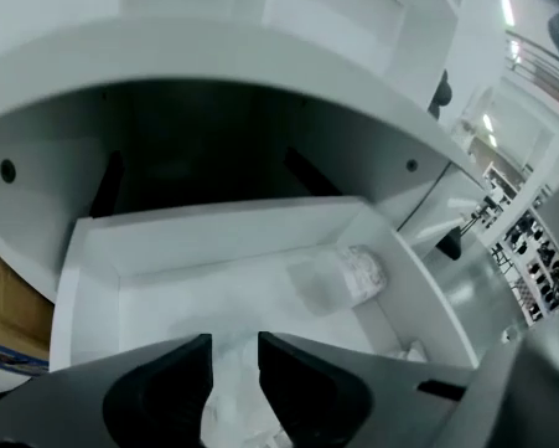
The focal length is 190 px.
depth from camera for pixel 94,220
10.9 cm

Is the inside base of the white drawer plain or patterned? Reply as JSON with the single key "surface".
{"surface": "plain"}

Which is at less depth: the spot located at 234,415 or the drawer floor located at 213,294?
the spot located at 234,415

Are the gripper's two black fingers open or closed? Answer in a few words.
Open, with a gap between them

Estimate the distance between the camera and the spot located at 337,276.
20.7 cm

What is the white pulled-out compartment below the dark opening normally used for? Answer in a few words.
Storing things

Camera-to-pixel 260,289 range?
19.6 cm

